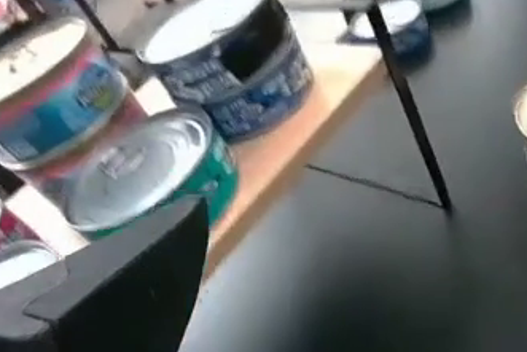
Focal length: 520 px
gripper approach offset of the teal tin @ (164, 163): 0.14 m
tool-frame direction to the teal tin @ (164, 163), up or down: down
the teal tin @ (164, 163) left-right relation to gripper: left
